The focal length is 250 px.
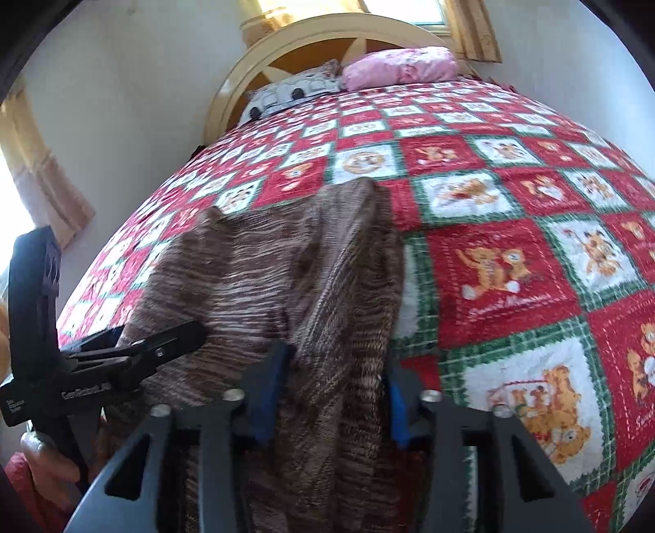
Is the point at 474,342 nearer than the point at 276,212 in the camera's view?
Yes

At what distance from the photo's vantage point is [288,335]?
129mm

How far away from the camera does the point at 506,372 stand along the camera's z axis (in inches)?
3.35

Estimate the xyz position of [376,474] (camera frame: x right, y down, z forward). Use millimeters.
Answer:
(20, 81, 84)

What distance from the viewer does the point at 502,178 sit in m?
0.189

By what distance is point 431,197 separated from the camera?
196mm

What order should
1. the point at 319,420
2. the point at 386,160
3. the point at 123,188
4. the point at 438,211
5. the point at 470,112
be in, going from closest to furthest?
the point at 319,420 < the point at 438,211 < the point at 386,160 < the point at 470,112 < the point at 123,188

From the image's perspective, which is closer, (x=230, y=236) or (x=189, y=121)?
(x=230, y=236)

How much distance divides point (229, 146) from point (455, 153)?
84.5 cm

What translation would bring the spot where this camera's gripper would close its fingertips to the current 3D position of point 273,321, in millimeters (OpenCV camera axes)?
(-33, -15, 8)

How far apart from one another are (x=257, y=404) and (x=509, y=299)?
0.418 feet

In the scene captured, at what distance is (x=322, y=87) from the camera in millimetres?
998

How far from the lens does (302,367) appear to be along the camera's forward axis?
0.107 meters

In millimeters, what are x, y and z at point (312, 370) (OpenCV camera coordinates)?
(-8, 38, 105)

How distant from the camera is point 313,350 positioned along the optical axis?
0.365ft

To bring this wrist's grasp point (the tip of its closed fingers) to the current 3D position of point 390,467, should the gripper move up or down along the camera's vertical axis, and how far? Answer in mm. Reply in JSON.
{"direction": "down", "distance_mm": 41}

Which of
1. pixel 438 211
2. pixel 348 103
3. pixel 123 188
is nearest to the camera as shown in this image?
pixel 438 211

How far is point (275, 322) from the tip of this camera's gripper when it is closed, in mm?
35

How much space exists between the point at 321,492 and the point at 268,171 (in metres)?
0.398

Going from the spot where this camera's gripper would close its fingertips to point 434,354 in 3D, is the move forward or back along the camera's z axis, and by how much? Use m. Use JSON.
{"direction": "back", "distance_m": 0.024}

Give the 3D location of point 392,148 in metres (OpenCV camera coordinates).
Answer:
(0.082, -0.178, 0.294)

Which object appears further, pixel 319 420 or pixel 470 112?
pixel 470 112

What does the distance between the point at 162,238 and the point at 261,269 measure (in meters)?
0.300

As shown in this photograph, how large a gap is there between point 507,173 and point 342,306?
0.228 meters

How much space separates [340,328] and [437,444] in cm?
7.0

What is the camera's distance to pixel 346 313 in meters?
0.119

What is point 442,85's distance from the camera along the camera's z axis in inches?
27.33
